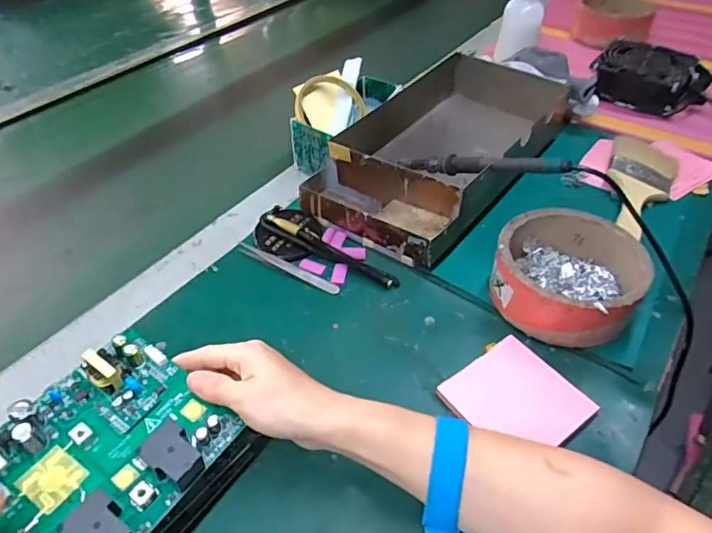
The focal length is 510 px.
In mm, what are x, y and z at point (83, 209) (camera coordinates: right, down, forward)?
(-319, -67, 598)

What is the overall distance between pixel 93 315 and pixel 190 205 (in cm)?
19.8

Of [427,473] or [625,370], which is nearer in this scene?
[427,473]

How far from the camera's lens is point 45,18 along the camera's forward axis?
39.02 inches

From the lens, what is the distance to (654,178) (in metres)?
0.547

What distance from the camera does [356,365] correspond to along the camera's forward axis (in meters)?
0.423

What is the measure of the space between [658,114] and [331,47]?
0.588 metres

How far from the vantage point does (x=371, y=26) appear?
1.013m

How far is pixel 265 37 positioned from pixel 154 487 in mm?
1312

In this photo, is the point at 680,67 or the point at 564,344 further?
the point at 680,67

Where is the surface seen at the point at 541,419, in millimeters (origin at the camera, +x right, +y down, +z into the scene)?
(138, 115, 382)

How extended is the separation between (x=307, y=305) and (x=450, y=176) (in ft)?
0.701

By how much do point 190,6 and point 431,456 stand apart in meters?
1.358

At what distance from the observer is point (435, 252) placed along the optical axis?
46.9cm

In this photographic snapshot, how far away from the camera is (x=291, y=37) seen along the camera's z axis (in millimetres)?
1355

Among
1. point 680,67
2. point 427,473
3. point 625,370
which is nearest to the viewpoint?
point 427,473

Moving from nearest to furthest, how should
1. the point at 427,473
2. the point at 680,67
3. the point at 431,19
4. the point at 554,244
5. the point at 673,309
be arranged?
the point at 427,473
the point at 673,309
the point at 554,244
the point at 680,67
the point at 431,19

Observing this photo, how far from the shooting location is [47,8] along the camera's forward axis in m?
1.033

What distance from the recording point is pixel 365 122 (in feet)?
1.853

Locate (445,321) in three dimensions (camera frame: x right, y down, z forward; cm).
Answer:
(7.8, 4.8, 45.1)

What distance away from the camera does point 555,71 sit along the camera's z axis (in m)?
0.649

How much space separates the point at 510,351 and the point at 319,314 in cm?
16.7
